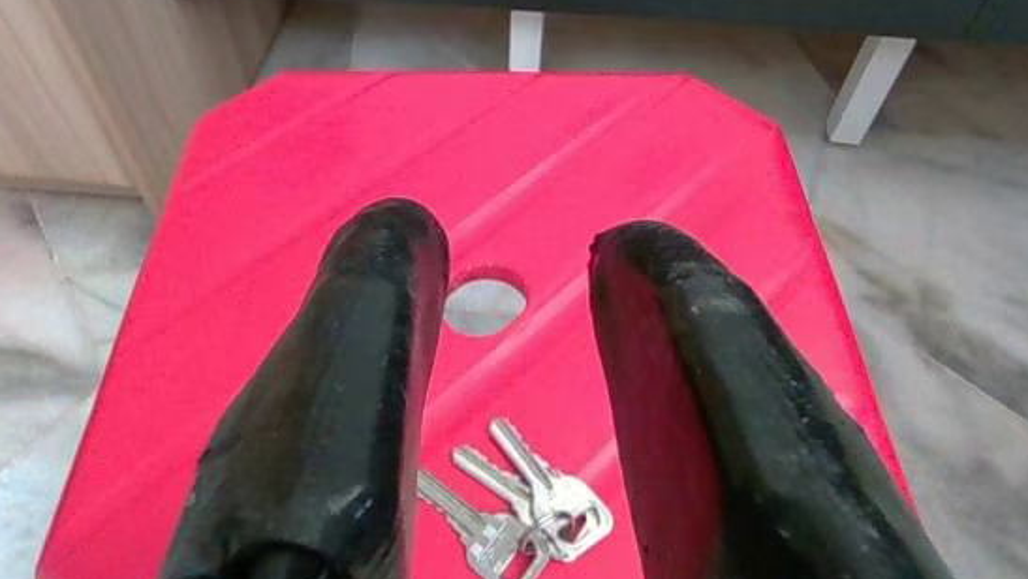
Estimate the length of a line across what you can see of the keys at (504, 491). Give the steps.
Physical size ≈ 4.0 cm
Opposite edges: (472, 448), (556, 561)
Size in pixels = √((556 − 472)² + (561 − 448)²) = 141 px
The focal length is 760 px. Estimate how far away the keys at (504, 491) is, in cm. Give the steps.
Distance = focal length × physical size ÷ size in pixels = 760 × 4.0 ÷ 141 = 21.6 cm
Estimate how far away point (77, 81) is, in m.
0.67
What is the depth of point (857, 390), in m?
0.26
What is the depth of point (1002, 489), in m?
0.67
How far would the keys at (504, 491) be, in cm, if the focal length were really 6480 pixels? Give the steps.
Distance = focal length × physical size ÷ size in pixels = 6480 × 4.0 ÷ 141 = 183.8 cm
